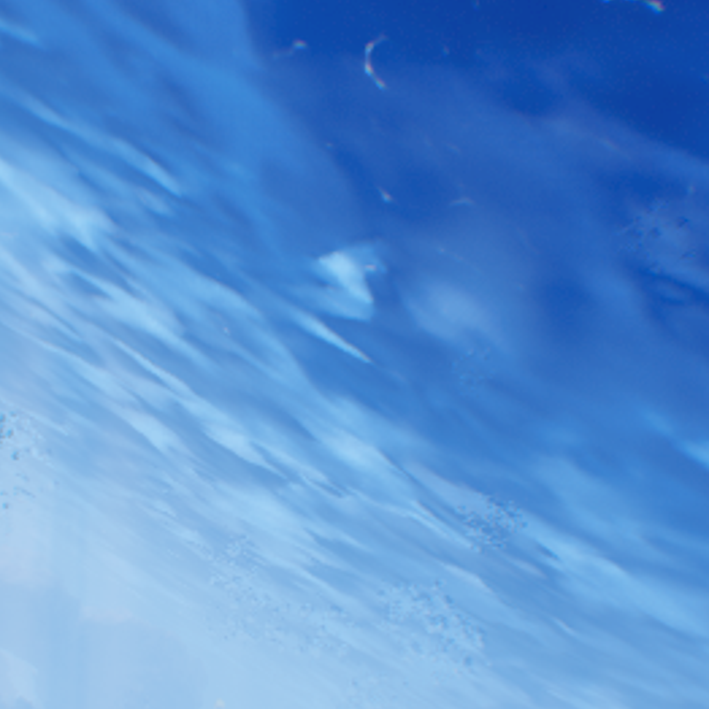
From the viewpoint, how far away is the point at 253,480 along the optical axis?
23.2 meters

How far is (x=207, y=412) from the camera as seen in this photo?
2061 centimetres

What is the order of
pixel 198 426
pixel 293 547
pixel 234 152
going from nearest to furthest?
pixel 234 152 < pixel 198 426 < pixel 293 547

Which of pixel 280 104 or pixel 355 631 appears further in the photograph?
pixel 355 631

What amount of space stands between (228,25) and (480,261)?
3.97 metres

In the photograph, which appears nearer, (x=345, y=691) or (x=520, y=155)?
(x=520, y=155)

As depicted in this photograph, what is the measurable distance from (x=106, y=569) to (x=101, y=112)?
48.8 metres

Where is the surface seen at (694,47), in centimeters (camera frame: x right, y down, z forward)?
(257, -229, 827)

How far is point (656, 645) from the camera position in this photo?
18955 mm

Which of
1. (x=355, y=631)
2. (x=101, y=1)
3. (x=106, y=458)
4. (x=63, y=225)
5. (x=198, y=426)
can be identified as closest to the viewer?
(x=101, y=1)

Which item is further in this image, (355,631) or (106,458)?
(355,631)

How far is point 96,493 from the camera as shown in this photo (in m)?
35.7

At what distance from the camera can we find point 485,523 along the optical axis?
18.0 meters

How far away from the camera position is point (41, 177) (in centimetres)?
1507

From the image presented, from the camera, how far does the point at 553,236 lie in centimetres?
1067

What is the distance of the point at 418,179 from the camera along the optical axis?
10926 mm

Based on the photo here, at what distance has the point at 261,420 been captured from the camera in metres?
19.4

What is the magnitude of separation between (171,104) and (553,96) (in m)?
5.00

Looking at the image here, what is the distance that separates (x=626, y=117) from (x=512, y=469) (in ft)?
25.2

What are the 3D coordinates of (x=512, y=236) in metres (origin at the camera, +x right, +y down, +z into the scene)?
(1.69, -1.21, 10.96)

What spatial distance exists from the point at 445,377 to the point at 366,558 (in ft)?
36.9

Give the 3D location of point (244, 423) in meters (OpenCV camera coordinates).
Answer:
(-2.57, 1.63, 19.98)

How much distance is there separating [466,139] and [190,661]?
37.6 meters
